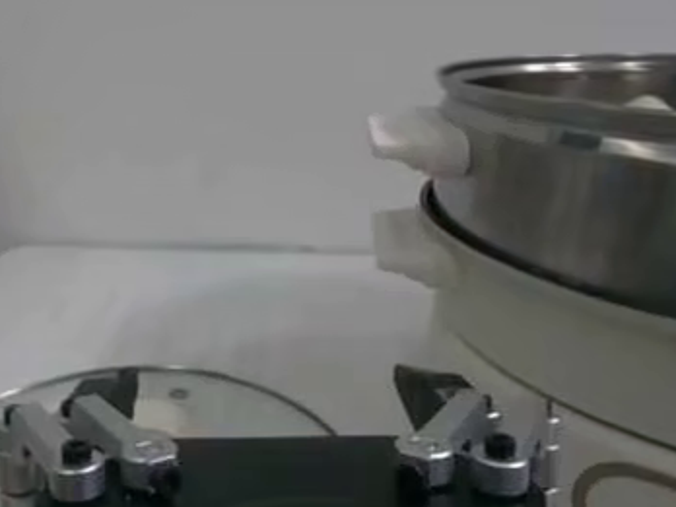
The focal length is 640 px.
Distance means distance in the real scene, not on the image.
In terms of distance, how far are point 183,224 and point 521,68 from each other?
38.1 cm

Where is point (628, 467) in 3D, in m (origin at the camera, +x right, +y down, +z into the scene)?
(0.116, 0.086, 0.283)

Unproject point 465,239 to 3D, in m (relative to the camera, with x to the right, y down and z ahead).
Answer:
(0.059, -0.007, 0.317)

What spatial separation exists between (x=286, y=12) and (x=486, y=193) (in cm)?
37.8

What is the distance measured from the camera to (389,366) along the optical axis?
19.12 inches

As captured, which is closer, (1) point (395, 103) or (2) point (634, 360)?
(2) point (634, 360)

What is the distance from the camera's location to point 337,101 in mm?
635

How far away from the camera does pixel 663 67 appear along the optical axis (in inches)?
18.19

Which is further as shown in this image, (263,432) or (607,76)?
(607,76)

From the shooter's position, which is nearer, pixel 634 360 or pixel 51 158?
pixel 634 360

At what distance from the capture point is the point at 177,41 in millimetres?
605

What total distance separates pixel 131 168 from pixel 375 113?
0.848 feet

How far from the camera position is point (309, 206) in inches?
26.49

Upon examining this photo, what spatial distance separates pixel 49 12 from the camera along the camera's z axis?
23.12 inches

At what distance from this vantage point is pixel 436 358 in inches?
14.80

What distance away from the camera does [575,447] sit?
0.968 feet

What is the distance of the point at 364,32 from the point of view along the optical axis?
613 millimetres

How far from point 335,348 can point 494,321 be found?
0.682ft

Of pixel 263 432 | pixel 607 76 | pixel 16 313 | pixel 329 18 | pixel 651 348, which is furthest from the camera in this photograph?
pixel 329 18

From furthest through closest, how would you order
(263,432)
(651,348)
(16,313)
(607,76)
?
1. (16,313)
2. (607,76)
3. (263,432)
4. (651,348)

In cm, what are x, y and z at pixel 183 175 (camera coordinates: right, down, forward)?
(-16.3, -8.2, 65.4)

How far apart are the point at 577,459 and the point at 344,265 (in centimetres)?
38.2

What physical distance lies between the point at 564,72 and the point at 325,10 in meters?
0.25
